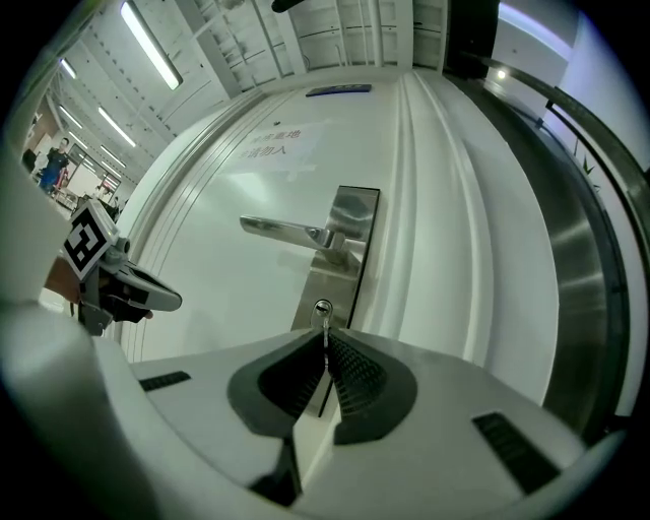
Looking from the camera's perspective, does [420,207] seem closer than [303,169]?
Yes

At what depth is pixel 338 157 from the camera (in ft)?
0.961

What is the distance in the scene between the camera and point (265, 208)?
0.277 meters

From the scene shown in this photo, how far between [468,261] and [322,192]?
24.0cm

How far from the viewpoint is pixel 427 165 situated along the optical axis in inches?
7.66

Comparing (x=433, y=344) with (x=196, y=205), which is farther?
(x=196, y=205)

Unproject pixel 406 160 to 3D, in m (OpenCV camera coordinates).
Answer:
(0.140, -0.166, 0.225)

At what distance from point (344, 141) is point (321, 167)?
105 millimetres

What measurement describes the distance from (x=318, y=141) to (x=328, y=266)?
1.081ft

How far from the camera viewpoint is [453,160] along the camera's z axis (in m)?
0.178

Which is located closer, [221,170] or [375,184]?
[375,184]

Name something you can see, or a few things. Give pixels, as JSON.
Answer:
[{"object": "person", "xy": [51, 161]}, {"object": "high panelled ceiling", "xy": [335, 20]}]

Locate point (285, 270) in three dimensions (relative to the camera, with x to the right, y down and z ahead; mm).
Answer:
(-60, 21, 222)

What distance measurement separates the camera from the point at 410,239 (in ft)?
0.561

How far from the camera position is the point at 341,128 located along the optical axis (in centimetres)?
34.2

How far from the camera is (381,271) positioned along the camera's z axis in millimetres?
171

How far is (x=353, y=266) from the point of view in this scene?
7.71 inches

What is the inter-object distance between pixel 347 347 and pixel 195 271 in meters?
0.338
